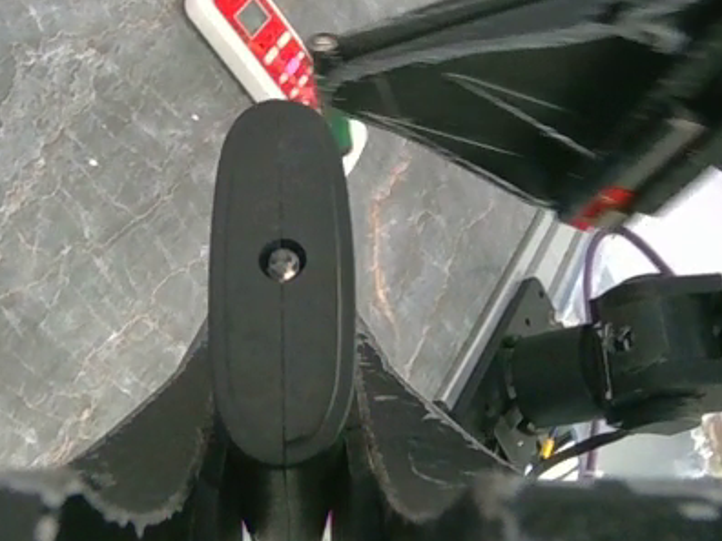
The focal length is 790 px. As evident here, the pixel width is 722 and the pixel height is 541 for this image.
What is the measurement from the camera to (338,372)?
8.0 centimetres

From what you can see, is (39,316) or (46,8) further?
(46,8)

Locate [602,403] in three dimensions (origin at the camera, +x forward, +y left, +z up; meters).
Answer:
(0.491, -0.145, -0.080)

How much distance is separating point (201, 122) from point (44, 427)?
0.570 ft

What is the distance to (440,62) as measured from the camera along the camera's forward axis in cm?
21.5

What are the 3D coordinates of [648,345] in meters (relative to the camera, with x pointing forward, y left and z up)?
(0.460, -0.161, -0.042)

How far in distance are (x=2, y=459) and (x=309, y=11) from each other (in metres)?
0.34

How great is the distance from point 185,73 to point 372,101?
19.9cm

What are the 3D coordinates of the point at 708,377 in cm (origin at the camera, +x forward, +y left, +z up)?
(44.6, -18.8, -5.8)

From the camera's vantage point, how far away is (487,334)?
560 millimetres

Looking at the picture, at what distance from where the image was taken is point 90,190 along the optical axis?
329 mm

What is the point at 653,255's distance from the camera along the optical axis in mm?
794

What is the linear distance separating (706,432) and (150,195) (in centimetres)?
66.6

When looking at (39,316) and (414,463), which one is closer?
(414,463)

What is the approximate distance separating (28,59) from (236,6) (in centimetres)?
13.0

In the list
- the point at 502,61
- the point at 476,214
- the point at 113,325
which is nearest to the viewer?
the point at 502,61

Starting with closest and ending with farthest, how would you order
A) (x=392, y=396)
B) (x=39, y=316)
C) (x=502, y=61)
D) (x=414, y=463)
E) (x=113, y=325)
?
1. (x=414, y=463)
2. (x=392, y=396)
3. (x=502, y=61)
4. (x=39, y=316)
5. (x=113, y=325)

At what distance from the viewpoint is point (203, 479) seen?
2.93 inches

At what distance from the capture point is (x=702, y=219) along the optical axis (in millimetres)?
764

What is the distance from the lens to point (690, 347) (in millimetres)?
453

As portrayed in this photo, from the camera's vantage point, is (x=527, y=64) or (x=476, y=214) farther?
(x=476, y=214)

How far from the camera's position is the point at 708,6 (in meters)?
0.19

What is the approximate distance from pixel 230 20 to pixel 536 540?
40.7 cm
